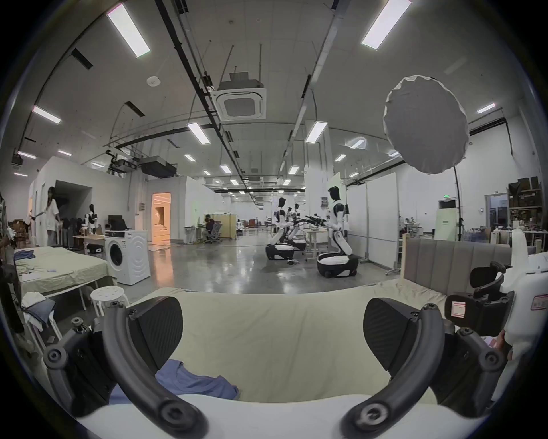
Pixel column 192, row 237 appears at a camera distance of 7.05 m.
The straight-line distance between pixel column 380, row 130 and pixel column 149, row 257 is 10.45 m.
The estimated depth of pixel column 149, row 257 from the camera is 3.68 m.
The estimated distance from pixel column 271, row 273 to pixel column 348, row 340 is 2.62 m.
